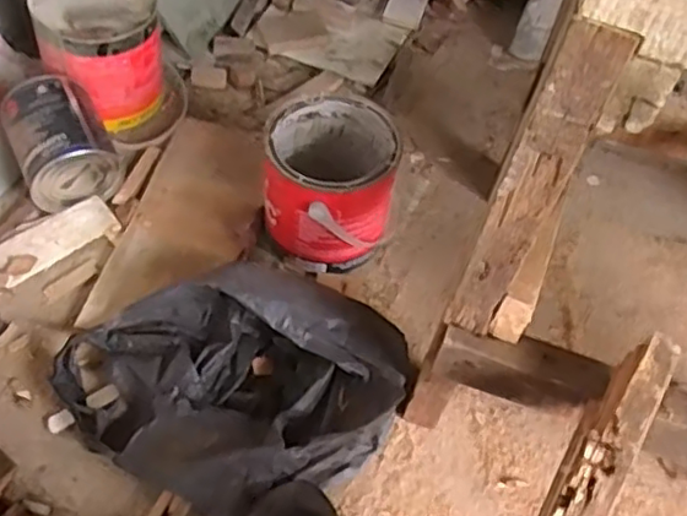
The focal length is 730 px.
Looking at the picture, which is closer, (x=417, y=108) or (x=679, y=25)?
(x=679, y=25)

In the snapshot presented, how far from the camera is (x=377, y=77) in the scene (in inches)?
42.76

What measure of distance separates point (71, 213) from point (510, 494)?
1.930 ft

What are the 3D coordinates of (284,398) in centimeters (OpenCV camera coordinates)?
(-6.2, 14.8, 76.6)

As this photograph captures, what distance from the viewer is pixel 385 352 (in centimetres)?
72.6

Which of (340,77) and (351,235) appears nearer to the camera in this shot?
(351,235)

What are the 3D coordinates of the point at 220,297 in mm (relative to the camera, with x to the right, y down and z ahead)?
(-133, 42, 786)

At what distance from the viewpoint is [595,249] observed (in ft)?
3.070

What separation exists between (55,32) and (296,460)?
22.51 inches

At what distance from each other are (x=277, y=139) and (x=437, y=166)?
255 millimetres

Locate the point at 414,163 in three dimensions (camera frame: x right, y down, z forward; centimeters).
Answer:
(9.6, -12.8, 99.1)

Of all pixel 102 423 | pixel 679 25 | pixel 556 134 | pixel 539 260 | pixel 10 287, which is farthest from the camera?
pixel 10 287

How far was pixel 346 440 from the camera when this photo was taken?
0.687 meters

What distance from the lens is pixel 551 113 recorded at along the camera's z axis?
0.440 metres

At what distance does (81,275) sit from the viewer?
842mm

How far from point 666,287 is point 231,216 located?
0.554 m

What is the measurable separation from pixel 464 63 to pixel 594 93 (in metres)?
0.765

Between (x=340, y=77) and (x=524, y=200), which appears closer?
(x=524, y=200)

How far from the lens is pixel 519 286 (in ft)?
1.887

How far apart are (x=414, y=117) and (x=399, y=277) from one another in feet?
0.948

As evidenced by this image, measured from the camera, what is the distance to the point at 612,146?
3.380 ft

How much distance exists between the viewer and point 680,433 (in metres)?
0.599

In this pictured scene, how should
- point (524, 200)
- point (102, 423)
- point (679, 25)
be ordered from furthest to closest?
point (102, 423)
point (524, 200)
point (679, 25)
